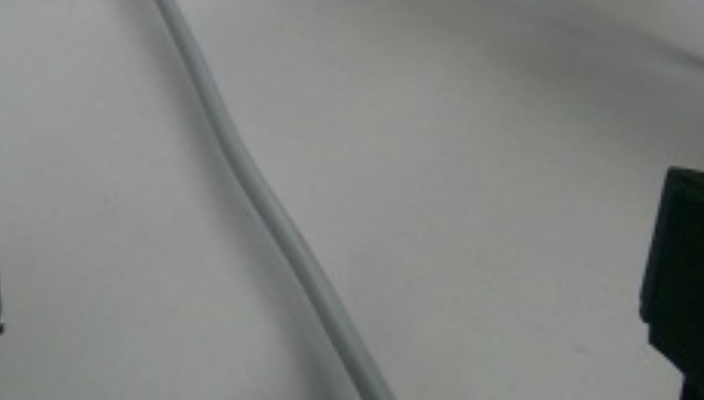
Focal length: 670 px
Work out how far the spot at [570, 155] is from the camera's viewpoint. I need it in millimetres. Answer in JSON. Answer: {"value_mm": 302}
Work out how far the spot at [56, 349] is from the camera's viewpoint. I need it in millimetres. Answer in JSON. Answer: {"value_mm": 153}
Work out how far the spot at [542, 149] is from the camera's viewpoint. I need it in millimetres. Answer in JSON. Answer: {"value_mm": 297}
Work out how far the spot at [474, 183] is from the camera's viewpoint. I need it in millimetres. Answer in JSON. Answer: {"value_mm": 262}
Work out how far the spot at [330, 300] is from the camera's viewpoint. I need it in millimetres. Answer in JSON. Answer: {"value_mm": 179}
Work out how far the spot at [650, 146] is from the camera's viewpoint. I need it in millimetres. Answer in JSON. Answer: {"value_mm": 335}
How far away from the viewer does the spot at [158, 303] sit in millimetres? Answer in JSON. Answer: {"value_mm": 173}
